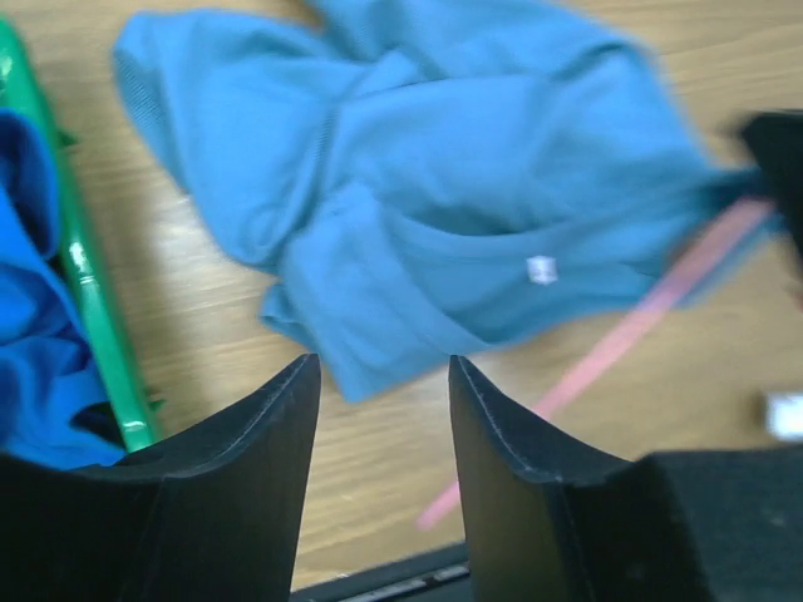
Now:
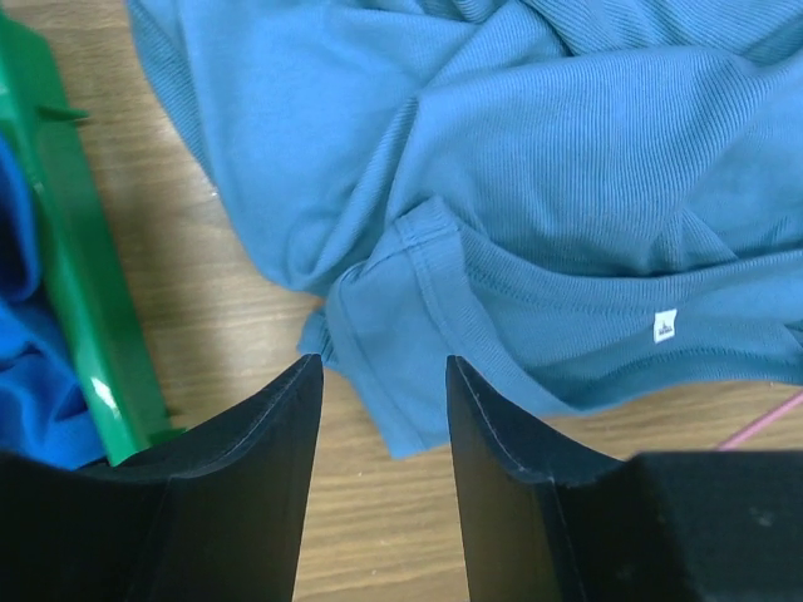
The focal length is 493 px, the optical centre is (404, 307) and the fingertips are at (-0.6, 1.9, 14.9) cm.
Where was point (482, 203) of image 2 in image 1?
[390, 185]
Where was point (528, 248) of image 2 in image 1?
[429, 219]
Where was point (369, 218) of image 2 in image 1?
[308, 202]
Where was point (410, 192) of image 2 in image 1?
[338, 174]
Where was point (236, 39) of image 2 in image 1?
[200, 81]
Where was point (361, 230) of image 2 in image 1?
[303, 210]
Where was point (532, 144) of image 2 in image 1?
[422, 139]
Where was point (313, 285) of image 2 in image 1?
[267, 258]
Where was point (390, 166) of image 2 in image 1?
[320, 160]
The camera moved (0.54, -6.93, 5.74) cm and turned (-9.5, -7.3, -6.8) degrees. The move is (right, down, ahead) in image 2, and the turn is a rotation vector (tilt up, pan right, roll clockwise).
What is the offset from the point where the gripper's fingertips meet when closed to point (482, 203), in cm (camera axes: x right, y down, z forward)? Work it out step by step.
In image 1: (390, 185)
Lens distortion: small
With the camera's turn undone = (390, 185) rotated by (9.5, 7.3, 6.8) degrees = (475, 96)
Parallax in y = 96 - 203 = -107 px
Pixels from centre = 96 - 307 = -211 px
Depth = (focal length * move down - pixels from centre * move ahead) / parallax = (493 * (-6.93) - (-211) * 5.74) / (-107) = (-3416.49 - (-1211.14)) / (-107) = -2205.35 / (-107) = 20.6 cm
Right of the camera = (x - centre x) * depth / focal length = (482 - 404) * 20.6 / 493 = 3.3 cm
Down from the camera = (y - centre y) * depth / focal length = (203 - 307) * 20.6 / 493 = -4.3 cm
Offset = (right, down, depth) - fingertips = (3.3, -4.3, 20.6) - (-0.6, 1.9, 14.9) = (3.9, -6.2, 5.7) cm
Between the fingers? no
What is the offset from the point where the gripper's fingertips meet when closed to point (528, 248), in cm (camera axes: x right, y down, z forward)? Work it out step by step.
In image 1: (429, 219)
Lens distortion: small
With the camera's turn undone = (429, 219) rotated by (9.5, 7.3, 6.8) degrees = (511, 137)
Parallax in y = 137 - 248 = -111 px
Pixels from centre = 137 - 307 = -170 px
Depth = (focal length * move down - pixels from centre * move ahead) / parallax = (493 * (-6.93) - (-170) * 5.74) / (-111) = (-3416.49 - (-975.8)) / (-111) = -2440.69 / (-111) = 22.0 cm
Right of the camera = (x - centre x) * depth / focal length = (528 - 404) * 22.0 / 493 = 5.5 cm
Down from the camera = (y - centre y) * depth / focal length = (248 - 307) * 22.0 / 493 = -2.6 cm
Offset = (right, down, depth) - fingertips = (5.5, -2.6, 22.0) - (-0.6, 1.9, 14.9) = (6.1, -4.5, 7.1) cm
Between the fingers? no
